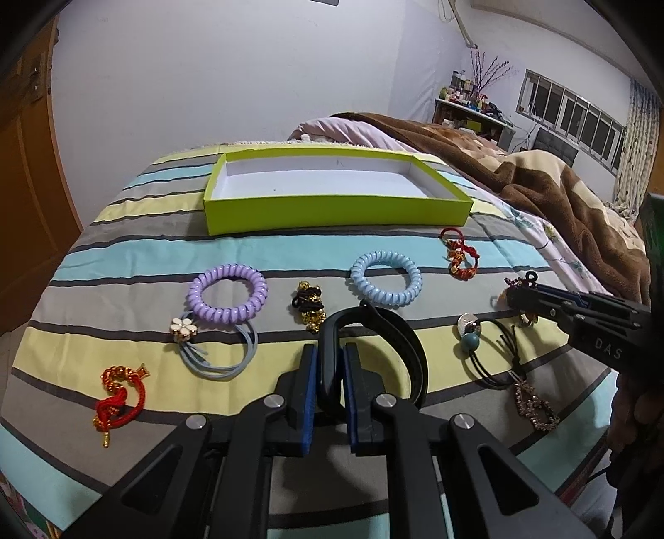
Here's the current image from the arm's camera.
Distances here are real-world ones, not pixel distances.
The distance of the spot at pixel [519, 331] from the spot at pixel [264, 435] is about 8.0in.
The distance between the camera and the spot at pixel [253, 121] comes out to 42.6in.
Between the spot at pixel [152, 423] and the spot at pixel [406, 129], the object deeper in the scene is the spot at pixel [406, 129].
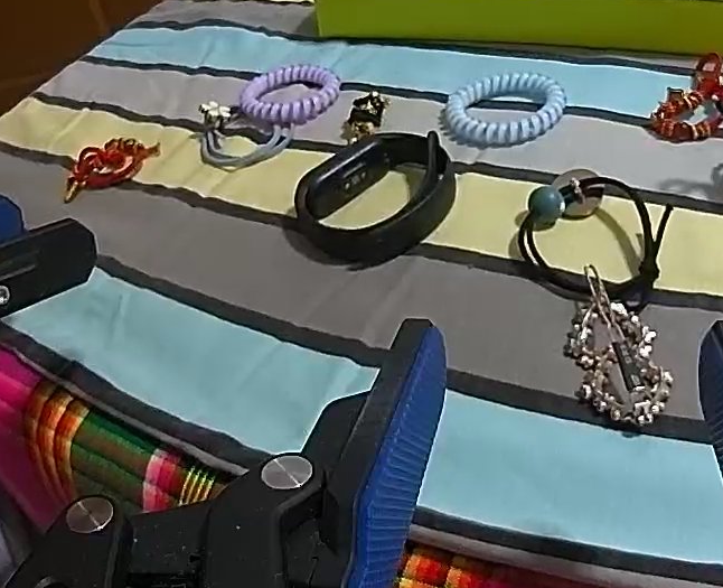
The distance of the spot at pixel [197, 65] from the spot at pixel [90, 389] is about 9.6in.
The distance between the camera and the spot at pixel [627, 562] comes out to 5.7in.
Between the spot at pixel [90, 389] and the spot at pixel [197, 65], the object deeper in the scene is the spot at pixel [197, 65].
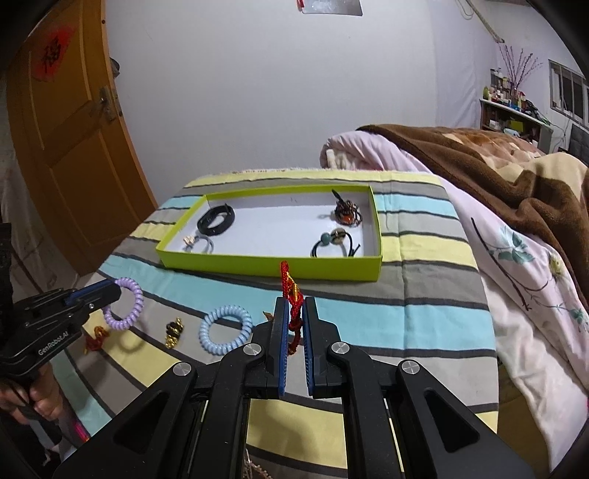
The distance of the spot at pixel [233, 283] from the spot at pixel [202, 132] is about 47.1in.
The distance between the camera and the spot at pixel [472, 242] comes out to 12.2in.
